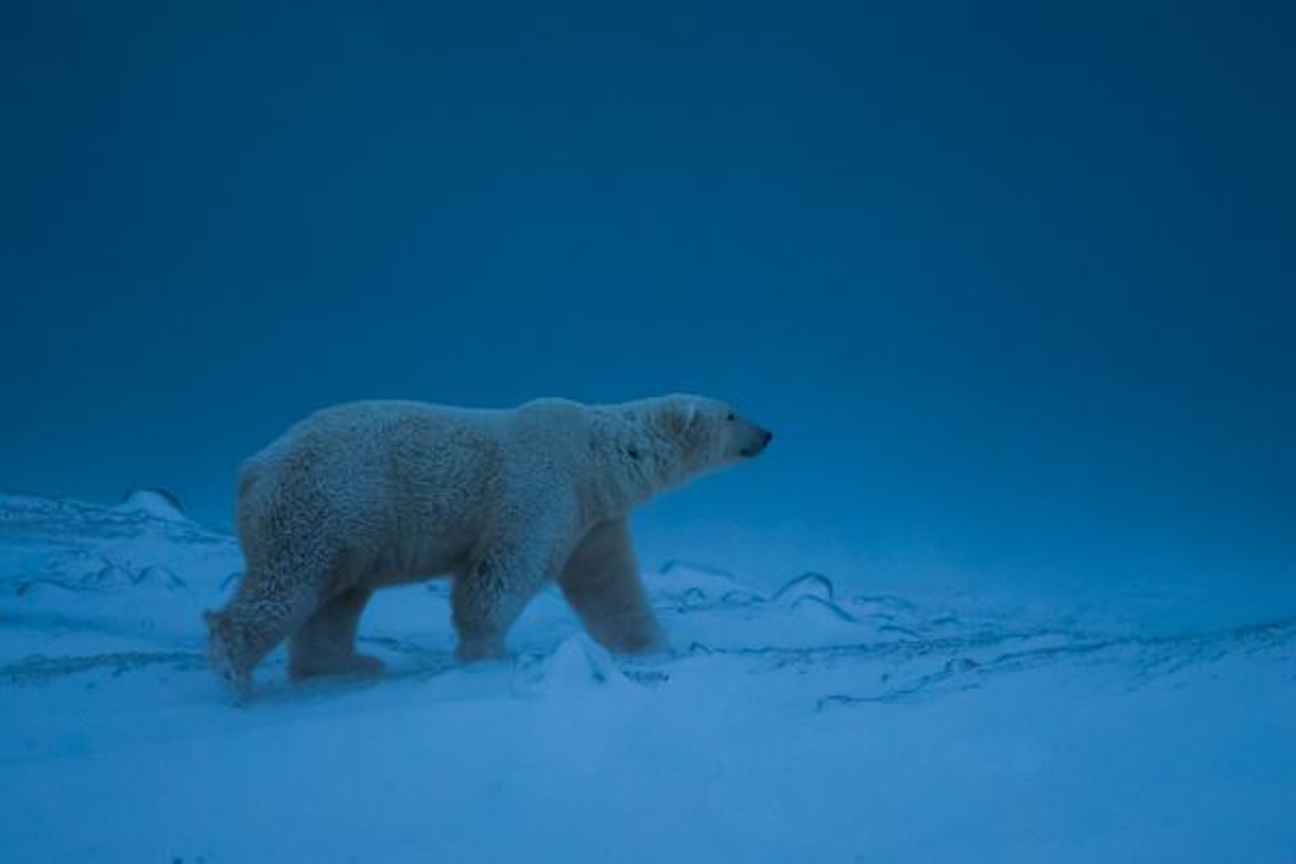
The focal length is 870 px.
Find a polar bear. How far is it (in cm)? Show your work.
Pixel: (459, 521)
Edges: (204, 616), (770, 439)
Span in pixels = sqrt((770 - 204)^2 + (616 - 439)^2) = 593 px
Actual span ≈ 235.0 cm
Distance from the camera = focal length * actual span / span in pixels = 870 * 235.0 / 593 = 344.8 cm
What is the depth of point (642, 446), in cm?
389.4
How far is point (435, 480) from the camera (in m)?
3.390
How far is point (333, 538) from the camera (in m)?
3.156
